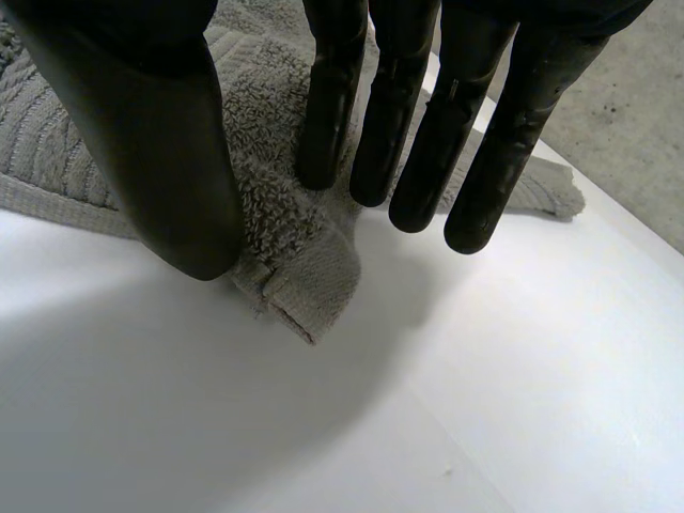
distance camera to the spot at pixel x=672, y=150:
0.494 metres
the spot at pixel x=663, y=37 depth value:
0.477 metres
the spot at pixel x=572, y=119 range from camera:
0.549 metres
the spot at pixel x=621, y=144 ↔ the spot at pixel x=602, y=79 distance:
0.085 metres
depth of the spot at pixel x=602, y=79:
0.519 metres
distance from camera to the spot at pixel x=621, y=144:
0.523 metres
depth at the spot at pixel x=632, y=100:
0.507 metres
